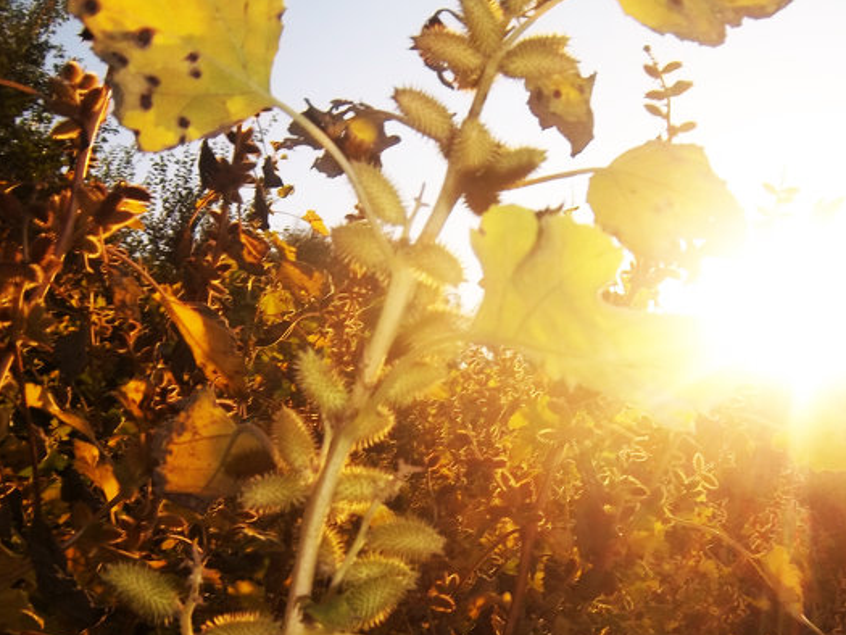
- Find the depth of pixel (666, 342). Give it in m. Roughly is fine. Reply in plain English.
- The distance between the lens and pixel (666, 342) is 0.18m.
- Between the spiky seed pod @ (364, 593) and the green leaf @ (579, 315), how far is it? Give it in m. Roughly is fine. Reply in plain English.
- As the crow flies, the green leaf @ (579, 315) to the spiky seed pod @ (364, 593) is 0.08m.
- What's the distance between pixel (542, 247) and pixel (666, 342)? Give it in m. Roughly is fine. Reply in plain English.
- The segment joining pixel (542, 247) and pixel (666, 342) has a length of 0.03m.
- Could you figure out which of pixel (751, 0) and the green leaf @ (579, 315) is farther away? Reply in plain English.
- Looking at pixel (751, 0) and the green leaf @ (579, 315), the one further back is pixel (751, 0).
